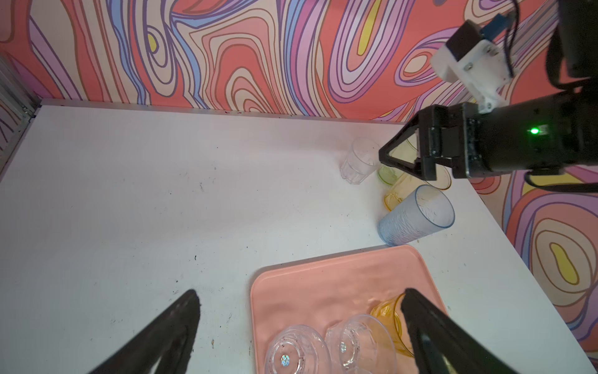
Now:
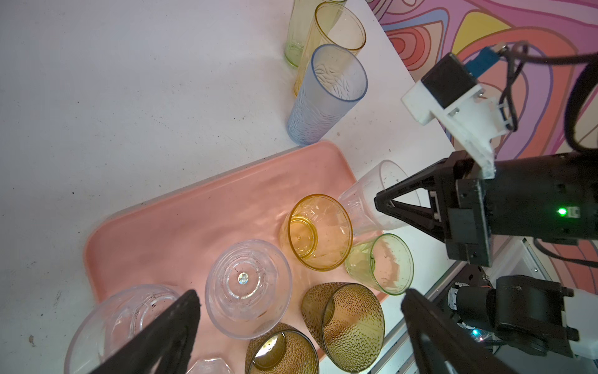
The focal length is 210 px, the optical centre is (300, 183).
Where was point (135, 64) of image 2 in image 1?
[287, 171]
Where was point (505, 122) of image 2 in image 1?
moved
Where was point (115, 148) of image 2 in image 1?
[271, 223]
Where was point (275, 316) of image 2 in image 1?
out of view
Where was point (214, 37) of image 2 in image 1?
[332, 157]
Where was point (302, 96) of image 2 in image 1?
[401, 213]
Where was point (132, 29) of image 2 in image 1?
[287, 149]
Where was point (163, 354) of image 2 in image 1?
on the gripper
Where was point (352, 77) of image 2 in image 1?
[439, 205]
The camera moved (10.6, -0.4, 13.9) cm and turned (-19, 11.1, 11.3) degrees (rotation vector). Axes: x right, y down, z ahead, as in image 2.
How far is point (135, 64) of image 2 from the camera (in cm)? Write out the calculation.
In image 1: (287, 171)
Lens distortion: small, but non-square pixels can throw off triangulation
Depth ≈ 32.3 cm
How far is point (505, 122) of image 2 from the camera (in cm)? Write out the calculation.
In image 1: it moved, so can't triangulate
Depth ≈ 15.9 cm
